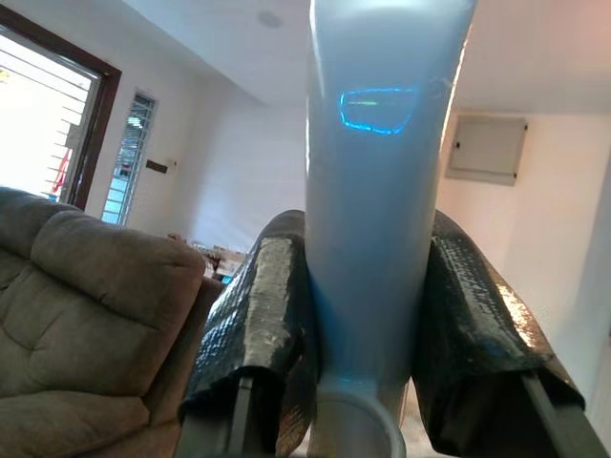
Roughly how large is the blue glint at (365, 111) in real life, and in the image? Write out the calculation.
Real size ≈ 1.2 cm
Edges: (339, 111), (412, 111)
Size in the image = 412 - 339 = 73 px
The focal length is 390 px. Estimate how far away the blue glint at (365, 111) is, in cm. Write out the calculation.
Depth = focal length * real size / size in the image = 390 * 1.2 / 73 = 6.4 cm
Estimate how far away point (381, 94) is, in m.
0.06
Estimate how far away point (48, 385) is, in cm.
88.7
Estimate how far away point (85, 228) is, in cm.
101.0
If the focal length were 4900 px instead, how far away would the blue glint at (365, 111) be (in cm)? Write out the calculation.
Depth = focal length * real size / size in the image = 4900 * 1.2 / 73 = 80.5 cm
